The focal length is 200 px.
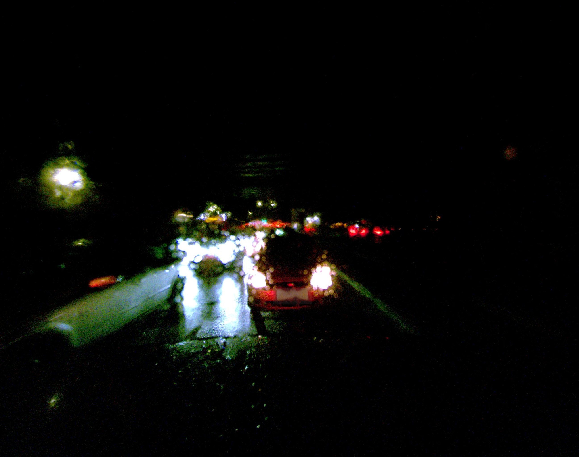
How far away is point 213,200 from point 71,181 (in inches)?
498

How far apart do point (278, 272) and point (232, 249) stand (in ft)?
16.7

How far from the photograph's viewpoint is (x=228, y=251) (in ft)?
27.9

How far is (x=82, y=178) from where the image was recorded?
13.4m

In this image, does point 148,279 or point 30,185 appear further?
point 30,185

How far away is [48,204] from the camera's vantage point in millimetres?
10062

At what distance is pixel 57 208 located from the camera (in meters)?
10.5

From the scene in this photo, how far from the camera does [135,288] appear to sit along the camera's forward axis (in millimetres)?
3144

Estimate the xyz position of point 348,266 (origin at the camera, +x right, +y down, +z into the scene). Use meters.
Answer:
(2.23, 1.37, 7.84)

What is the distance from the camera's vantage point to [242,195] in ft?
68.0

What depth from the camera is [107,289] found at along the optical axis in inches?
97.3

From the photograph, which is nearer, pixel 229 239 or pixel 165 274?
pixel 165 274

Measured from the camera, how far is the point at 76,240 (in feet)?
37.4

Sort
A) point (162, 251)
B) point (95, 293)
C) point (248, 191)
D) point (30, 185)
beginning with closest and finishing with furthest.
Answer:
point (95, 293) < point (162, 251) < point (30, 185) < point (248, 191)

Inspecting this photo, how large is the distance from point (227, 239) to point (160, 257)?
20.3 ft

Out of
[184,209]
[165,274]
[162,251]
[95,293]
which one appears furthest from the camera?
[184,209]

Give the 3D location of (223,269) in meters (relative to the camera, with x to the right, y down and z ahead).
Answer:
(-2.81, 1.61, 8.49)

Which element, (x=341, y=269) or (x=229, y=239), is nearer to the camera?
(x=341, y=269)

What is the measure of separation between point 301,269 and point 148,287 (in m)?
2.67

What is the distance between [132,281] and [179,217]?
71.5ft

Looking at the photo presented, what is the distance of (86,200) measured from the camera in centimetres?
1201

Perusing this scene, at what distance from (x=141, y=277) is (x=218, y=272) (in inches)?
192

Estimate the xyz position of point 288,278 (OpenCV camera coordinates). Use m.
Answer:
(-0.04, 0.87, 3.68)
